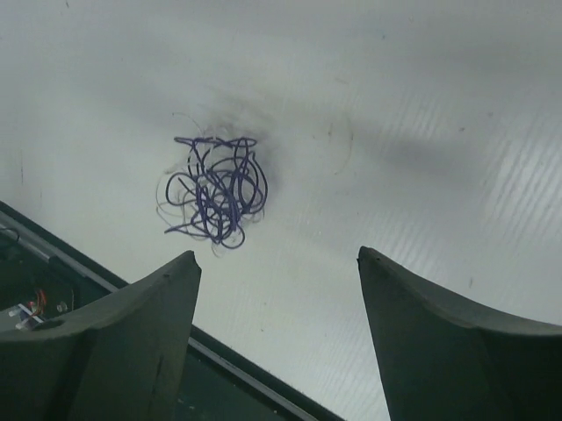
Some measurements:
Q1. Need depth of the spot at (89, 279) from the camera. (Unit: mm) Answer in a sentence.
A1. The distance from the camera to the spot at (89, 279) is 425 millimeters.

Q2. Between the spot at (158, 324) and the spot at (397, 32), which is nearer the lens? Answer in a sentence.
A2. Looking at the spot at (397, 32) and the spot at (158, 324), what sits nearer the lens is the spot at (158, 324).

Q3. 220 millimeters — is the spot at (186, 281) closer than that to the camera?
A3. Yes.

